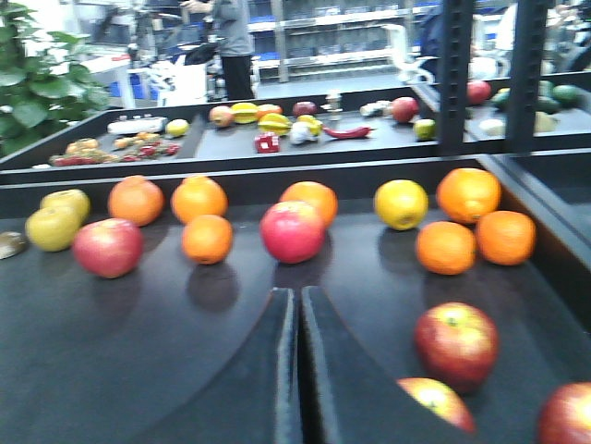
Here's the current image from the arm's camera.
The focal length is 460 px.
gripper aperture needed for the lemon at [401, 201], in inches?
Around 3.5 in across.
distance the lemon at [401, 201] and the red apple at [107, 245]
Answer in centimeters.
Best guess: 44.5 cm.
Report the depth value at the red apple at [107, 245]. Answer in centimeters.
Somewhere near 66.4 cm.
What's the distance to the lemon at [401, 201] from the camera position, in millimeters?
718 mm.
